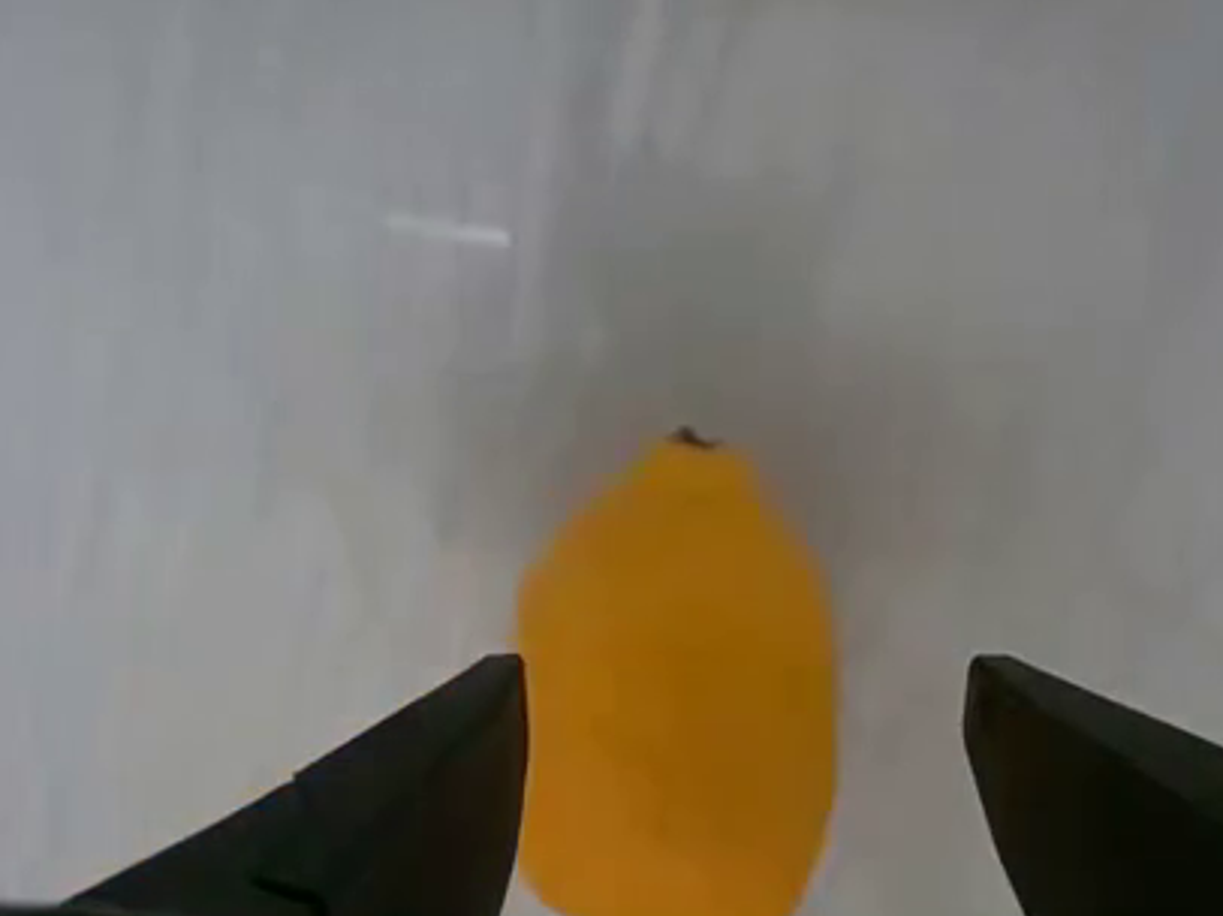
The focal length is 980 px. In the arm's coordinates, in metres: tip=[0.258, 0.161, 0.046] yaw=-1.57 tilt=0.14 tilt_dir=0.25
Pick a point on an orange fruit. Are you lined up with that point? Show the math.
Orange fruit: pixel (679, 700)
Going straight down, the gripper lands at: (756, 683)
Error right in the picture ≈ -0.009 m
Error up in the picture ≈ -0.001 m
Picture right, in the arm's axes = (cos(yaw), sin(yaw)) = (cos(-1.57), sin(-1.57)) = (0.001, -1.000)
Picture up, in the arm's axes = (-sin(yaw), cos(yaw)) = (1.000, 0.001)
Move = error right × picture right + error up × picture up = -0.009 × (0.001, -1.000) + (-0.001) × (1.000, 0.001) = (-0.001, 0.009) m
New position = tip + move = (0.258, 0.161) + (-0.001, 0.009) = (0.257, 0.170) m
Distance to move = √((-0.001)² + 0.009²) = 0.009 m
Lined up (within 0.02 m)? 0.009 < 0.02, so yes
